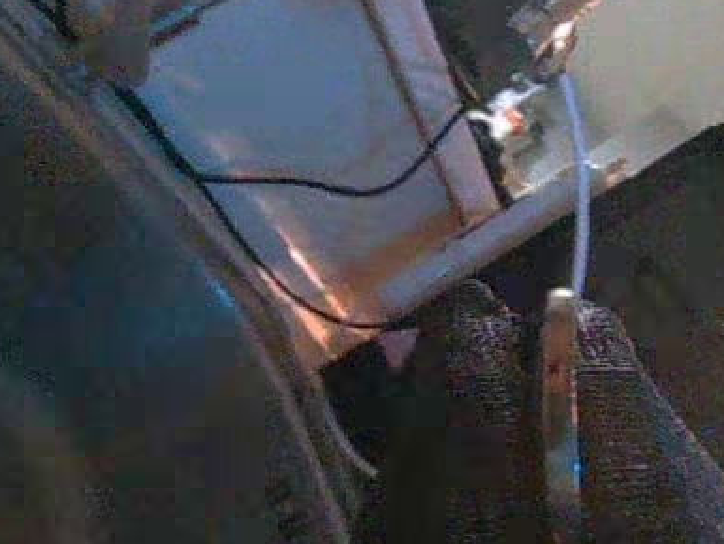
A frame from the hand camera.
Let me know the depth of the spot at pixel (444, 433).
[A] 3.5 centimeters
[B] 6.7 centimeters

[B]

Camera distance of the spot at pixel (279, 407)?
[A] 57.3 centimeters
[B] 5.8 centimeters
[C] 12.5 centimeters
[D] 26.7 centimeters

[A]

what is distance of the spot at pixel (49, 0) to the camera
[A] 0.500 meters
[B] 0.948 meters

[A]

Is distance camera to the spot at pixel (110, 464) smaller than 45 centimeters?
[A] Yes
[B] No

[B]

